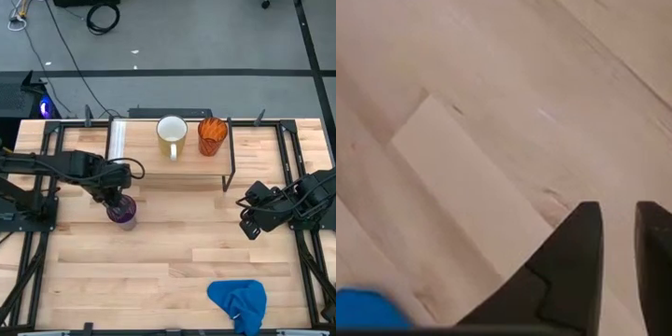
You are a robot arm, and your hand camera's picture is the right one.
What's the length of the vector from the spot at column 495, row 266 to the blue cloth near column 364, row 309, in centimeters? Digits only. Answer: 8.7
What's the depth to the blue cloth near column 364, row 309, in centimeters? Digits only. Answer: 32.3
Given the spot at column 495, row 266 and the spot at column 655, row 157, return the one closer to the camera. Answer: spot at column 655, row 157
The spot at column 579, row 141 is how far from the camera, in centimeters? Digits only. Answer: 27.5
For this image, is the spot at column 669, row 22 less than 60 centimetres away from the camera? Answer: yes
